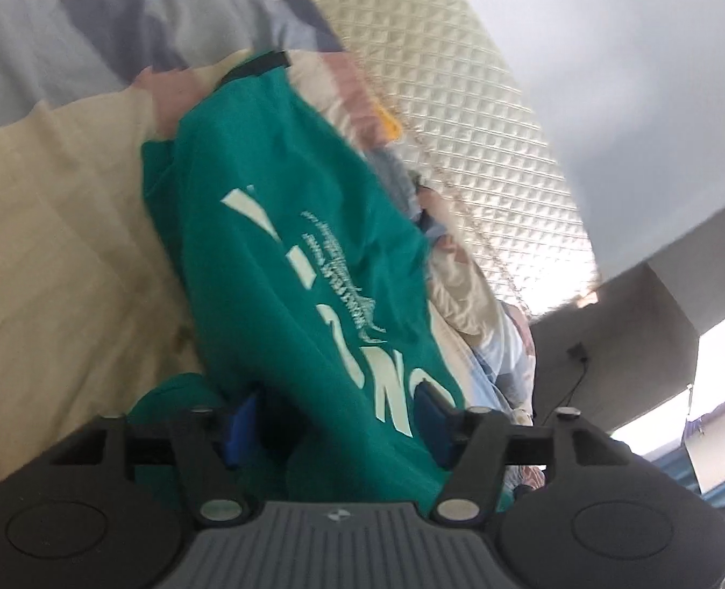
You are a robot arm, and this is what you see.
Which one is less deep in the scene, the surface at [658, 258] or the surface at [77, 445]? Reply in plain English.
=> The surface at [77, 445], it seems.
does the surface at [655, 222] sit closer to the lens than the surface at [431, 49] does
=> No.
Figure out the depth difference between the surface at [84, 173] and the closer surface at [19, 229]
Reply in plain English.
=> About 6.8 centimetres.
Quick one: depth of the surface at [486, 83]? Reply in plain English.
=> Close to 105.4 centimetres.
